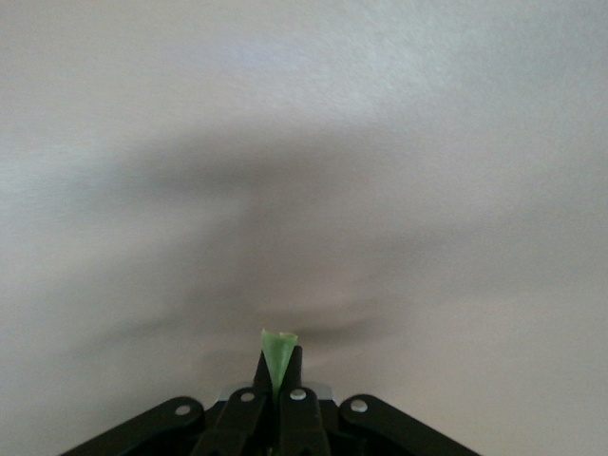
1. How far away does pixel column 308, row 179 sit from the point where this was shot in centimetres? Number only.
18.7
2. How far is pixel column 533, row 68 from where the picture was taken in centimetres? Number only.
16.9
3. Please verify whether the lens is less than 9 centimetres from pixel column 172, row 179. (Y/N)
N.
